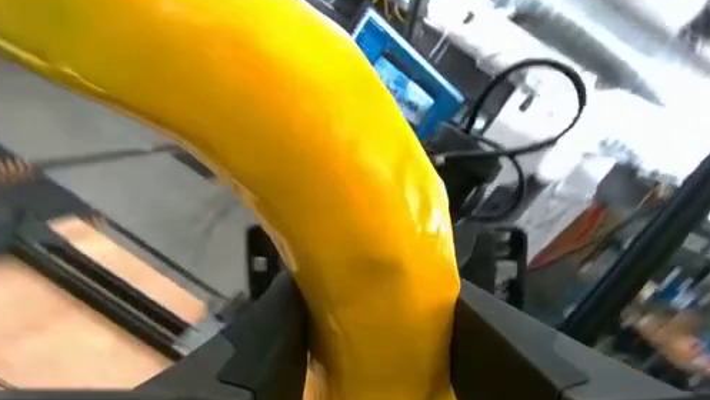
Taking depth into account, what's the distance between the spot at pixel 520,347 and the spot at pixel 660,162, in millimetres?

4598 millimetres.

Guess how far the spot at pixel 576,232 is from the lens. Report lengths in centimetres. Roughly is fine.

413 centimetres.

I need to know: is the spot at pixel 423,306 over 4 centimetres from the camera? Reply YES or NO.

YES.

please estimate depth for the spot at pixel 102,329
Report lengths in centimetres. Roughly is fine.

62 centimetres.

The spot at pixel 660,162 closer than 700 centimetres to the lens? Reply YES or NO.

YES.

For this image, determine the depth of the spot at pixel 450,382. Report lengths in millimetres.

94 millimetres.

